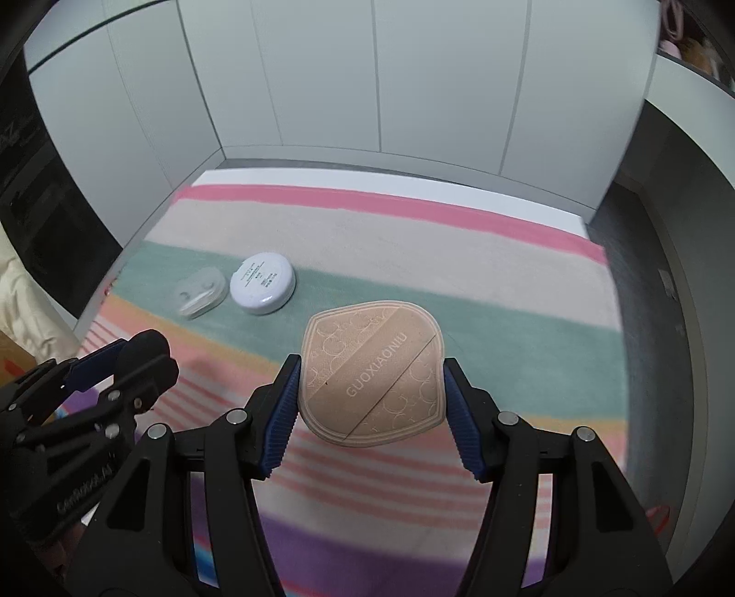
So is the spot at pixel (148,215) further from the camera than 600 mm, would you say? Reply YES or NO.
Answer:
YES.
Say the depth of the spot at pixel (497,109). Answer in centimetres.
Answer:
71.1 cm.
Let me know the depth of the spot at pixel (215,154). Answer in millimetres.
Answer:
1212 mm.
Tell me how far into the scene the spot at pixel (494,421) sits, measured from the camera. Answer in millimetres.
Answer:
71 mm.
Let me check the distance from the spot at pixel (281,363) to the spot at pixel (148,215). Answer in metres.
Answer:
1.246 m.
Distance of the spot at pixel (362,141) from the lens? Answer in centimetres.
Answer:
100.1 cm.
